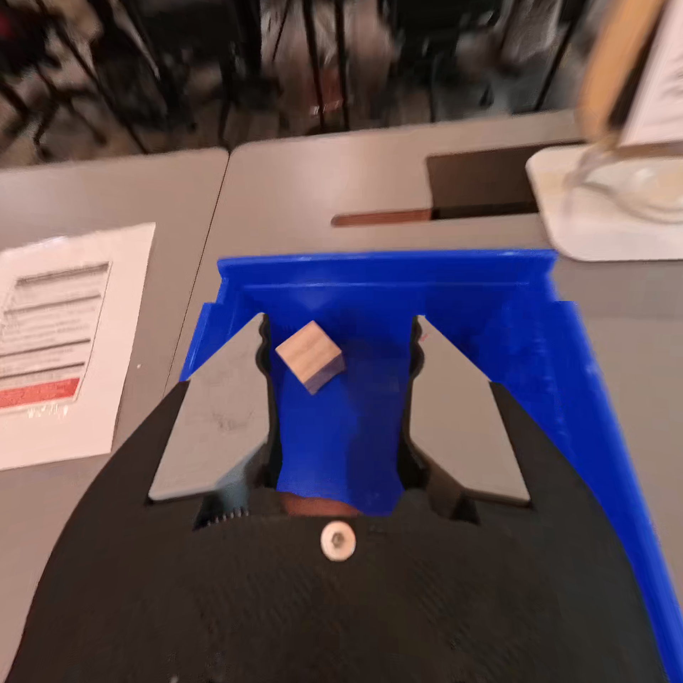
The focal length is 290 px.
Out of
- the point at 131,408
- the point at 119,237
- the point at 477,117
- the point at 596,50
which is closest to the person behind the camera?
the point at 596,50

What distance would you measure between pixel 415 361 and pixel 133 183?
506 mm

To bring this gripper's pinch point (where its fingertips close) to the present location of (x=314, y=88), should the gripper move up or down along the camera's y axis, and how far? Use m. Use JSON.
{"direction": "up", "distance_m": 1.659}

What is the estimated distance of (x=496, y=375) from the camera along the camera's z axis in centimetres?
22.0

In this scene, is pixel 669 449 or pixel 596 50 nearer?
pixel 596 50

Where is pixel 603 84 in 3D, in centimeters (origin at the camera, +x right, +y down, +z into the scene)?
(14.0, -13.7, 15.3)

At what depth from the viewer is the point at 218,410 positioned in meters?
0.080

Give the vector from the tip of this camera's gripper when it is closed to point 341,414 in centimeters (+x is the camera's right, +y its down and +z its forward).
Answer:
(0.0, 7.6, 9.1)

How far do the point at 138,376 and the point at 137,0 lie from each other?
1.939 m

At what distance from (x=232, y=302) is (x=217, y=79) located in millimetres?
2727

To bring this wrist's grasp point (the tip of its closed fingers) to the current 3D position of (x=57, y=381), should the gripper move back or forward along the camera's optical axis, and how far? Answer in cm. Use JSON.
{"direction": "forward", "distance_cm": 13.5}

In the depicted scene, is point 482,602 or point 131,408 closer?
point 482,602

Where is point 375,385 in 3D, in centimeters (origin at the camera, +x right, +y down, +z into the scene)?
(3.0, 3.9, 25.0)

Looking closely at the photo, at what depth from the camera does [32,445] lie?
0.262 metres

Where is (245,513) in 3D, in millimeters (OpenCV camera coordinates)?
(-23, 42, 70)

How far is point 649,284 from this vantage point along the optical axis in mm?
262

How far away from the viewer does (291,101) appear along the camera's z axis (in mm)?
1854

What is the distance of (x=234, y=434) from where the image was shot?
7.3cm

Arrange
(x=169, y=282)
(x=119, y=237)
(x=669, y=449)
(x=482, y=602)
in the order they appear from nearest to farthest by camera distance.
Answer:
1. (x=482, y=602)
2. (x=669, y=449)
3. (x=169, y=282)
4. (x=119, y=237)

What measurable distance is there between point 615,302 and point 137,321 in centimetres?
47.0

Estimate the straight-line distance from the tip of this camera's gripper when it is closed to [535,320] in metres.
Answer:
0.122

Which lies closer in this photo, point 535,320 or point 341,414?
point 535,320

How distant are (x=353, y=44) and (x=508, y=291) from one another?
288.2 centimetres

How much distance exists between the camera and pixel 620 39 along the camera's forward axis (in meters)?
0.142

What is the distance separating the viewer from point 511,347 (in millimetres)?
203

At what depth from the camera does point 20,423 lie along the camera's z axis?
0.272 metres

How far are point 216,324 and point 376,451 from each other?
0.153 m
